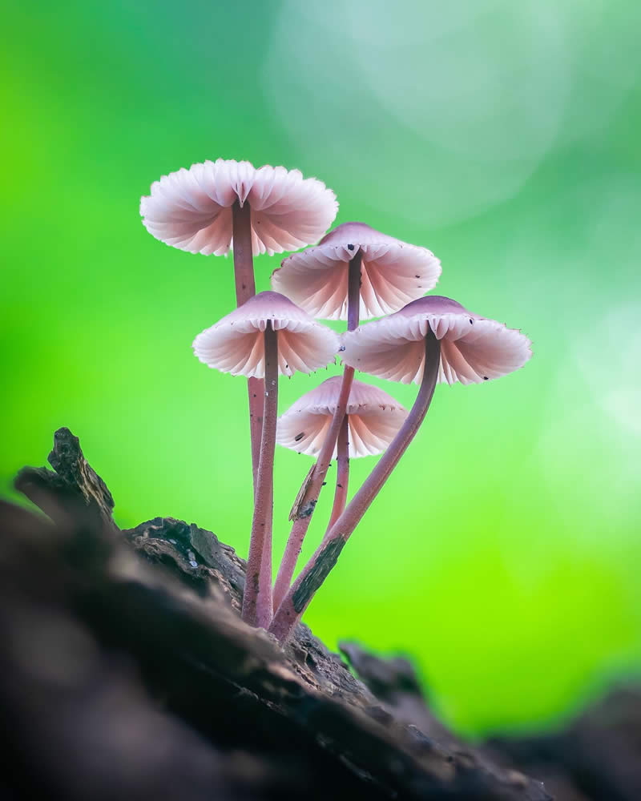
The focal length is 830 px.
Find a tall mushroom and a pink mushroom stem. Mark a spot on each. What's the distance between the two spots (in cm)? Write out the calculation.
Tall mushroom: pixel (353, 297), depth ≈ 9.7 cm
Pink mushroom stem: pixel (325, 450), depth ≈ 9.3 cm
Gap in the image plane ≈ 1.8 cm
Depth gap = 9.7 - 9.3 = 0.4 cm
Distance = √(gap in the image plane² + depth gap²) = √(1.8² + 0.4²) = 1.8 cm
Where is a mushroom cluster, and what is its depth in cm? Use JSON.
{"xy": [308, 347], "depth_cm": 10.1}
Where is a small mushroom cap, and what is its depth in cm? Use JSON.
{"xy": [215, 195], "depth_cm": 9.4}
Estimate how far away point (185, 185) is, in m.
0.092
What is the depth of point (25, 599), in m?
0.052
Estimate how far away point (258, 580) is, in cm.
8.9
